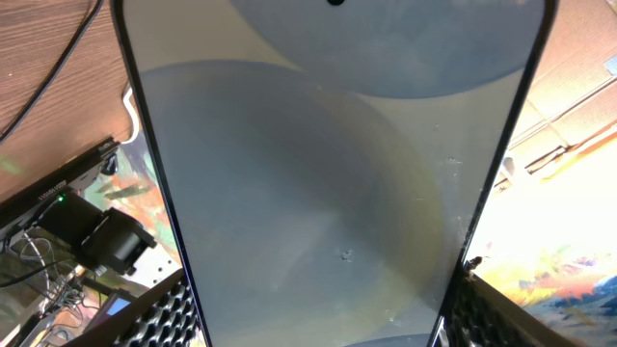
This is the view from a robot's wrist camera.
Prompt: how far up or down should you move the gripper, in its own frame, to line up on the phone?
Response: 5.6 centimetres up.

